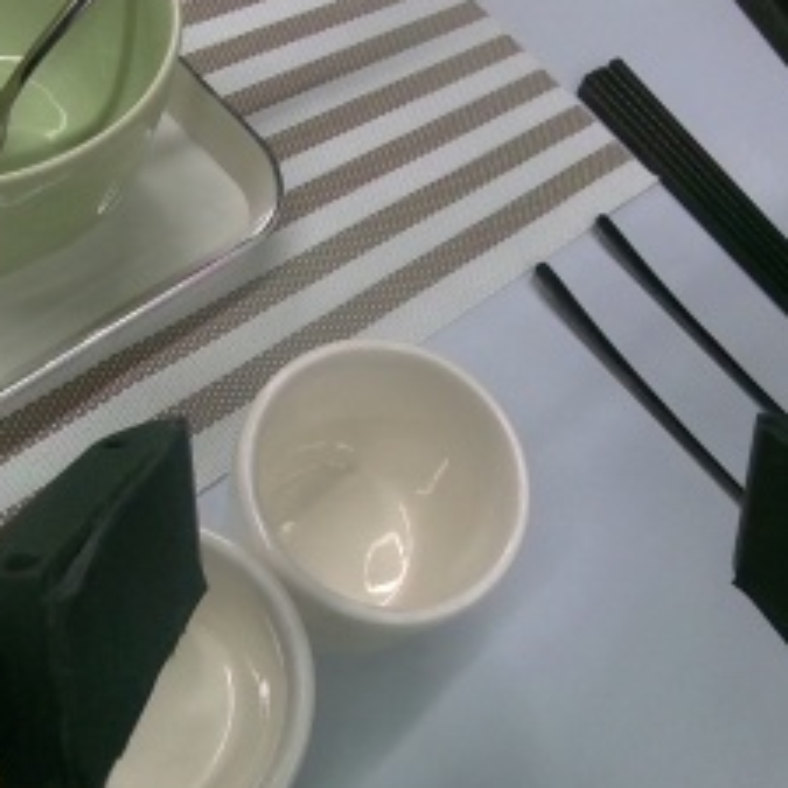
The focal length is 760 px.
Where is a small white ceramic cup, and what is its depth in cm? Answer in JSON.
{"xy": [376, 474], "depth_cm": 21.9}
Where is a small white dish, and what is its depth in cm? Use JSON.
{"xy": [211, 758], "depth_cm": 18.2}
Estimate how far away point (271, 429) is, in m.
0.166
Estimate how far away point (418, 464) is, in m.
0.204
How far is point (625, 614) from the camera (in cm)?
23.4
